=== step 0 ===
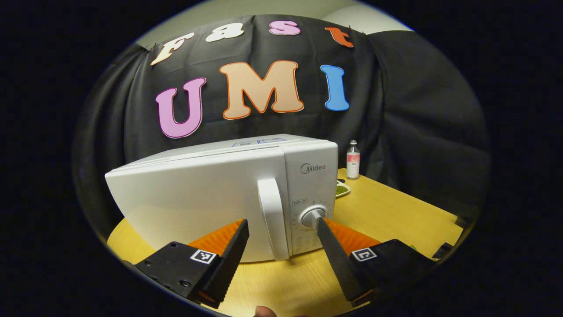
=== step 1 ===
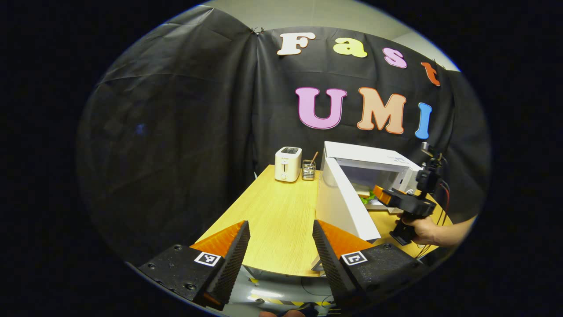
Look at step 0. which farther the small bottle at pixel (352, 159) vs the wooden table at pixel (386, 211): The small bottle.
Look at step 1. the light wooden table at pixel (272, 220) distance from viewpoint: 45 centimeters.
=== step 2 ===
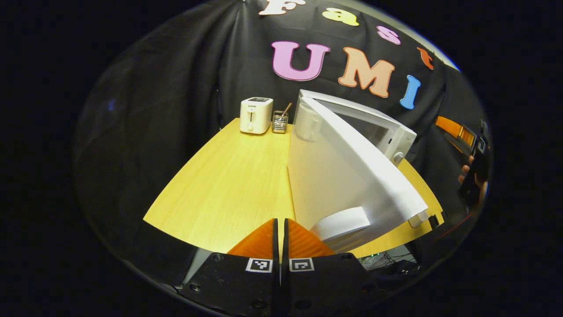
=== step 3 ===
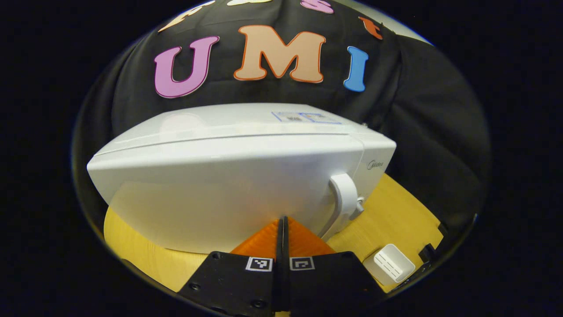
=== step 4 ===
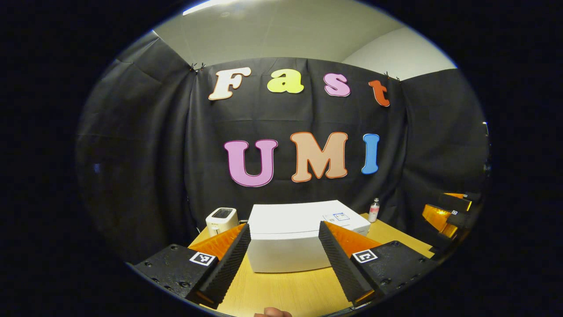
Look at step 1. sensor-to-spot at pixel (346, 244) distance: 9 centimeters.
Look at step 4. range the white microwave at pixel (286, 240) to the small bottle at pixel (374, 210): 64 centimeters.
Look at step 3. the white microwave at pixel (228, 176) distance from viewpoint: 9 centimeters.
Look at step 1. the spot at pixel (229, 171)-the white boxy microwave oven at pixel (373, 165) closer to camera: The white boxy microwave oven at pixel (373, 165).
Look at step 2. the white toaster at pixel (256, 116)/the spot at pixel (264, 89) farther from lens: The spot at pixel (264, 89).
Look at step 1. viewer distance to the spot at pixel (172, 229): 39 centimeters.
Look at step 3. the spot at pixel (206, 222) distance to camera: 11 centimeters.
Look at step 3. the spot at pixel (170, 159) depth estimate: 7 centimeters.
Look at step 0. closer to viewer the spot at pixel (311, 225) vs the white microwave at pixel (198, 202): The white microwave at pixel (198, 202).
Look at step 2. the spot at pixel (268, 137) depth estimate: 59 centimeters.
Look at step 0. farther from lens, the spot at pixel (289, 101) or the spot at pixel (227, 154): The spot at pixel (289, 101).
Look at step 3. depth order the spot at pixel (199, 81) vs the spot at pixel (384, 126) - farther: The spot at pixel (384, 126).
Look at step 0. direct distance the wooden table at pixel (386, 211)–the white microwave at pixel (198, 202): 46 centimeters.
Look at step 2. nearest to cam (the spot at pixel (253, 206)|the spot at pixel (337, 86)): The spot at pixel (253, 206).
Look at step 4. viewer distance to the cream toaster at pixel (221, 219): 54 centimeters.
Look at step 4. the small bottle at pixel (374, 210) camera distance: 66 centimeters.
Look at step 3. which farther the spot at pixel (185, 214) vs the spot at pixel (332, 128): The spot at pixel (332, 128).
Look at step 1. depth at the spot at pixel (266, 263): 27 centimeters.
